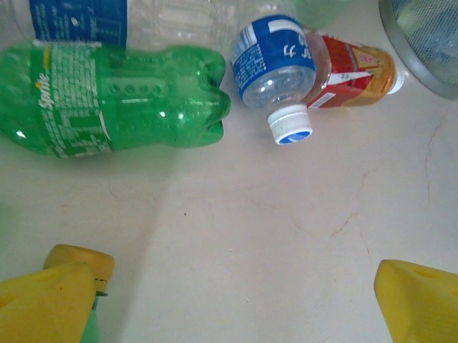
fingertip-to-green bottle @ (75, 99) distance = 11 cm.
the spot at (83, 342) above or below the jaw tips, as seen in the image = Below.
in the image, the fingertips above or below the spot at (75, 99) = Below.
